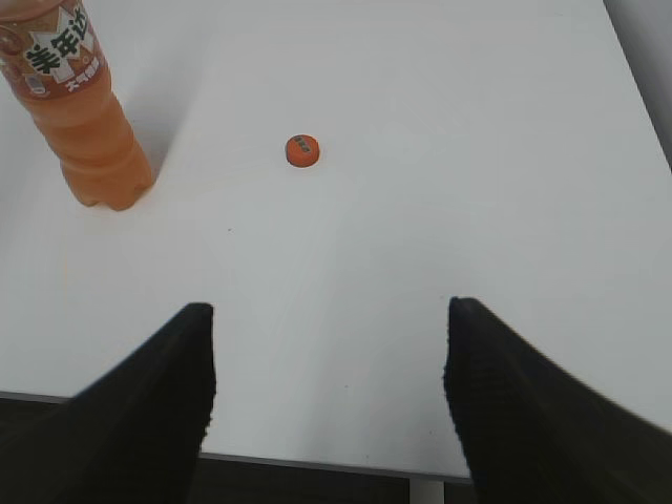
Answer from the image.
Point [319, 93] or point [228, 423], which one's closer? point [228, 423]
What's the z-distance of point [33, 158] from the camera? 444 mm
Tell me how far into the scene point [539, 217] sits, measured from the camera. 432 mm
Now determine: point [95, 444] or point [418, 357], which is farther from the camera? point [418, 357]
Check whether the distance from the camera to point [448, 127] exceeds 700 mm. no
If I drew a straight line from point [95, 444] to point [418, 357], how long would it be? 307 mm
